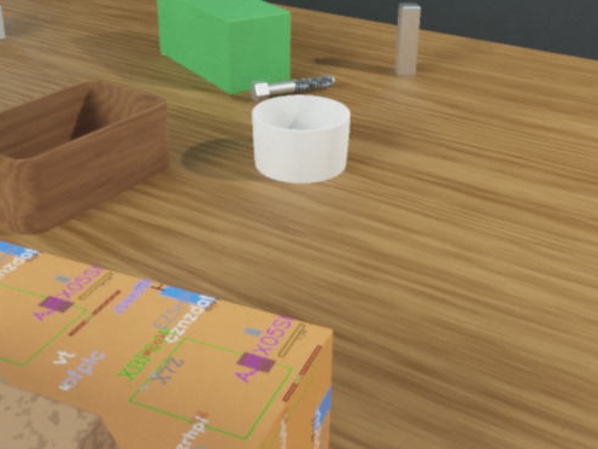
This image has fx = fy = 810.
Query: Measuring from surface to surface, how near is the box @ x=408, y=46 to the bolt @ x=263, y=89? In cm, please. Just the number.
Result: 5.6
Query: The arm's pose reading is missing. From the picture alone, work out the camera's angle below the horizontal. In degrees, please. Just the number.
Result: 29
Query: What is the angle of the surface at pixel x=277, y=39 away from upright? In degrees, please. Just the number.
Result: 0
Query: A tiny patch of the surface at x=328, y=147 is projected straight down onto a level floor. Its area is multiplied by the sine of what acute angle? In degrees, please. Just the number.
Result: 2
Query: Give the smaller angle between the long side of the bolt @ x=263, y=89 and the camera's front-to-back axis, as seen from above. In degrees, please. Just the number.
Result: 65
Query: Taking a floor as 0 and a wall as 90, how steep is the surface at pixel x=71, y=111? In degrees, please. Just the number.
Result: 90
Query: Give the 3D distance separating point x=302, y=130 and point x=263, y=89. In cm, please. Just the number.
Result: 12.1
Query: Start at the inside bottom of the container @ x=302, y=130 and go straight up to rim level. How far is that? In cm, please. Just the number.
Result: 2.6
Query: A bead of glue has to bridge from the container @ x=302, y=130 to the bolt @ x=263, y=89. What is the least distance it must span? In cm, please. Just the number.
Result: 6.7
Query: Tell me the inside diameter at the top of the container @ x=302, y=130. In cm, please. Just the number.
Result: 4.8
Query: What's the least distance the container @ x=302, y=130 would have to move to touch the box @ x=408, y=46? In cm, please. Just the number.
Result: 13.7
